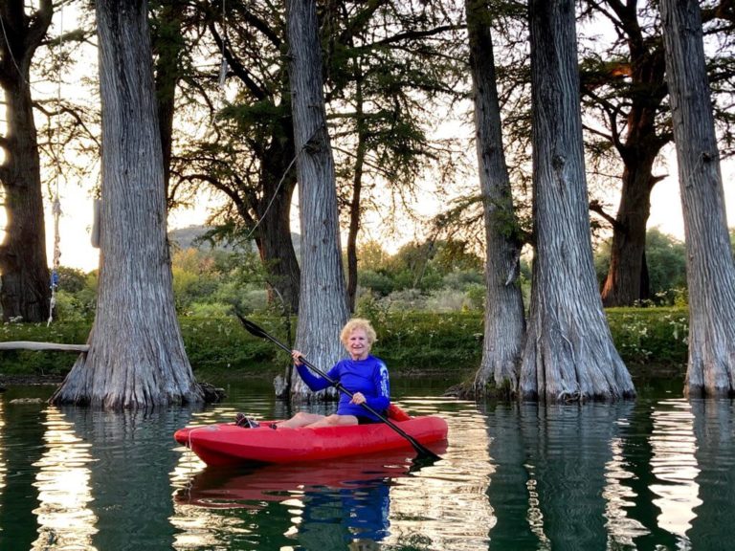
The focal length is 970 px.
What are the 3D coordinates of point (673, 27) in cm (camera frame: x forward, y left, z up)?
(1382, -435, 353)

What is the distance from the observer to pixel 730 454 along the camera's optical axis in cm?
810

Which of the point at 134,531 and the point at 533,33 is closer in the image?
the point at 134,531

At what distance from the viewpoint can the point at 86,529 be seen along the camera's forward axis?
546 centimetres

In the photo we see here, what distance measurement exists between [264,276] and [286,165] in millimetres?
7778

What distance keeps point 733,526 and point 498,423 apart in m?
5.27

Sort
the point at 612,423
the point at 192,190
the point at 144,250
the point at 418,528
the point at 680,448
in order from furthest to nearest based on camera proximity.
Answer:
the point at 192,190
the point at 144,250
the point at 612,423
the point at 680,448
the point at 418,528

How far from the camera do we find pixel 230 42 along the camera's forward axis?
2200 cm

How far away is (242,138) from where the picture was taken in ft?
68.0

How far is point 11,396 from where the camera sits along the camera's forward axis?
15141 mm

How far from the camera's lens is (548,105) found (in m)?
13.6

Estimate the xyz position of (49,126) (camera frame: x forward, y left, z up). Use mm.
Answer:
(22844, 7485, 3501)

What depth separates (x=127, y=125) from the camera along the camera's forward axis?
13.2 meters

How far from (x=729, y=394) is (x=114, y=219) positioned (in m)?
8.45

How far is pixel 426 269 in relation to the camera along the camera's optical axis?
15.2 m

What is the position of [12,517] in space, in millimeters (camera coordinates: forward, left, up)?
(5809, 2121, -1451)

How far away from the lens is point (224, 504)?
628cm

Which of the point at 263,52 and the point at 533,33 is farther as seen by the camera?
the point at 263,52

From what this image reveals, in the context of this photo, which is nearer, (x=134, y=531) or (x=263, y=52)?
(x=134, y=531)

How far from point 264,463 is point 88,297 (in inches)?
1245

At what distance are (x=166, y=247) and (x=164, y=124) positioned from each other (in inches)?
298

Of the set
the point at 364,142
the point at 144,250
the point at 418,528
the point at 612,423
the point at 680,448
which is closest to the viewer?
the point at 418,528

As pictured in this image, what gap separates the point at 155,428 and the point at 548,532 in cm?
595
